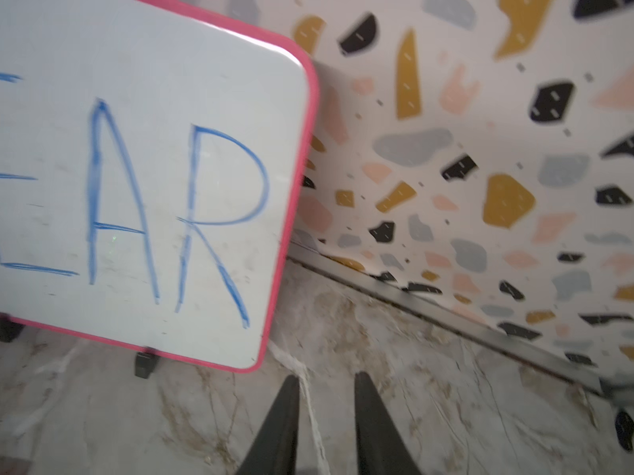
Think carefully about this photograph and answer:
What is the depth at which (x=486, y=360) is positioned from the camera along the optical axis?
1.143 feet

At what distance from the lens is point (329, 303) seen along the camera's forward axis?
0.351 meters

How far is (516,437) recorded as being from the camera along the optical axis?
30.9cm

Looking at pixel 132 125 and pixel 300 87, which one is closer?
pixel 300 87

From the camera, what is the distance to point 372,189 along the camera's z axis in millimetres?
279

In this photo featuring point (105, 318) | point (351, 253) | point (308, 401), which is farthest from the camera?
point (351, 253)

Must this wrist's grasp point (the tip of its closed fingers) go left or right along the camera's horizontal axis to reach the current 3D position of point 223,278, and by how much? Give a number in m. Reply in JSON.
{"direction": "left", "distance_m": 0.083}

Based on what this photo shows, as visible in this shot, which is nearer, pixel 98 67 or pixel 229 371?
pixel 98 67

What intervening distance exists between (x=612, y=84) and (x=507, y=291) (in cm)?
23.2

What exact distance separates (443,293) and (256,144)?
0.319m

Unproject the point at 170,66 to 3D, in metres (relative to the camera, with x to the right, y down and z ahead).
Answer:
(-0.085, -0.093, 0.159)

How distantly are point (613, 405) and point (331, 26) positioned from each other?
58.0 cm

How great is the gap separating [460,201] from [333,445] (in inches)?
10.47

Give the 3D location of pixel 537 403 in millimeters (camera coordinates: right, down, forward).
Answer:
(284, 199, 331)

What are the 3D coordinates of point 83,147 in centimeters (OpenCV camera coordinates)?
(-15.7, -5.7, 18.7)

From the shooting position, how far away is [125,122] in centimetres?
17.6

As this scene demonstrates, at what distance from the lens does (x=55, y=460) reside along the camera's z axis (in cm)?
24.7

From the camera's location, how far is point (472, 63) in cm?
16.9

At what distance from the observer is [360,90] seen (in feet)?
0.682

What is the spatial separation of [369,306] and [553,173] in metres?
0.236

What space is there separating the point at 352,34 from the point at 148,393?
352 millimetres

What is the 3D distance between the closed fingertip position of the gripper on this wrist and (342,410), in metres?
0.239

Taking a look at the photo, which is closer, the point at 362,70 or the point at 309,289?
the point at 362,70

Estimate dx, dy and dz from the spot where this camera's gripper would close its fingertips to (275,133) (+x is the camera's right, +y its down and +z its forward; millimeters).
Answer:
(-31, -111, 74)

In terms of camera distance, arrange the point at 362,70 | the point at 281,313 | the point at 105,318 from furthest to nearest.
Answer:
the point at 281,313 > the point at 105,318 > the point at 362,70

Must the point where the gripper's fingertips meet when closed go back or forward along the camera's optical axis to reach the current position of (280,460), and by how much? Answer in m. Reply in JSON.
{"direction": "back", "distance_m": 0.034}

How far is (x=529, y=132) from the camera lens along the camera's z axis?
0.184 metres
